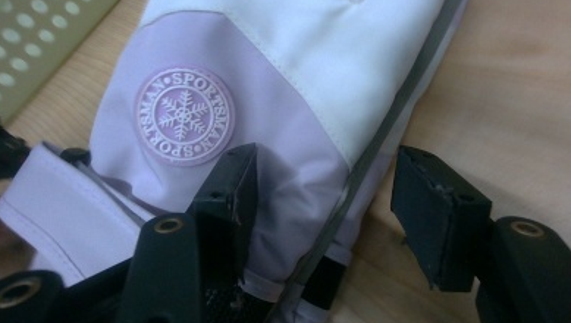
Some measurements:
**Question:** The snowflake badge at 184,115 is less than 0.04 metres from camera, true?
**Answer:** Nope.

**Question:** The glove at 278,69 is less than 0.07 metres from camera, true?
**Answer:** Nope.

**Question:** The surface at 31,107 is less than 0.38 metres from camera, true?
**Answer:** Yep.

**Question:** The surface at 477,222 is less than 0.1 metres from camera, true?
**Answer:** Yep.

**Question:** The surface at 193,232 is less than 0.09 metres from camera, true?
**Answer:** Yep.

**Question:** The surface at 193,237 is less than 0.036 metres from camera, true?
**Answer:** Nope.

